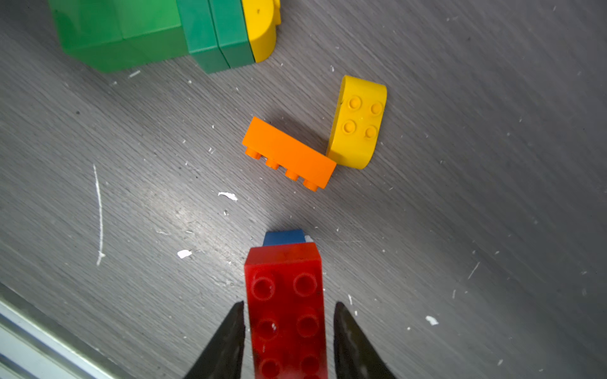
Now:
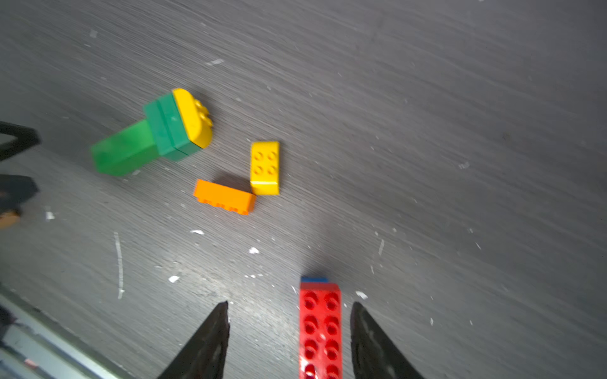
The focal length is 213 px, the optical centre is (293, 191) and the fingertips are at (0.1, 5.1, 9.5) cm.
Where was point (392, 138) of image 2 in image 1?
[540, 128]
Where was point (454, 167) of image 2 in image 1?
[599, 190]
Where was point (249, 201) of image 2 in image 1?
[331, 173]
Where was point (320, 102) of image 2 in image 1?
[457, 38]
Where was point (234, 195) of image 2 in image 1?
[309, 159]
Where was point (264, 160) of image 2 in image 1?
[363, 113]
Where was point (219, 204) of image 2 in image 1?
[280, 166]
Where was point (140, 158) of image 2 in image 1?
[148, 47]
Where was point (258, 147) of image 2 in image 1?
[356, 87]
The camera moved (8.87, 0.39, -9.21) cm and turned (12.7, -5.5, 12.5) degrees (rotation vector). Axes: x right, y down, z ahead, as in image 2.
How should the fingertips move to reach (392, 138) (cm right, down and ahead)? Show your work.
In image 1: (540, 128)
Lens distortion: small
With the camera's turn undone = (540, 128) rotated by (-12.7, 5.5, -12.5) degrees = (557, 116)
Disparity in x = 557 − 392 = 165 px
Pixels from centre = 557 − 293 = 264 px
Depth = (focal length × move right − pixels from centre × move ahead) ÷ disparity = (213 × 8.87 − 264 × (-9.21)) ÷ 165 = (1889.31 − (-2431.44)) ÷ 165 = 4320.75 ÷ 165 = 26.2 cm
Right of the camera ≈ 12.3 cm
Down from the camera ≈ -6.0 cm
Offset = (right, down, depth) − fingertips = (12.3, -6.0, 26.2) − (0.1, 5.1, 9.5) = (12.2, -11.1, 16.7) cm
Between the fingers? no
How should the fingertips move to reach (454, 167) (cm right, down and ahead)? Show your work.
In image 1: (599, 190)
Lens distortion: small
With the camera's turn undone = (599, 190) rotated by (-12.7, 5.5, -12.5) degrees = (663, 162)
Disparity in x = 663 − 454 = 209 px
Pixels from centre = 663 − 293 = 370 px
Depth = (focal length × move right − pixels from centre × move ahead) ÷ disparity = (213 × 8.87 − 370 × (-9.21)) ÷ 209 = (1889.31 − (-3407.7)) ÷ 209 = 5297.01 ÷ 209 = 25.3 cm
Right of the camera ≈ 19.3 cm
Down from the camera ≈ -2.7 cm
Offset = (right, down, depth) − fingertips = (19.3, -2.7, 25.3) − (0.1, 5.1, 9.5) = (19.2, -7.8, 15.8) cm
Between the fingers? no
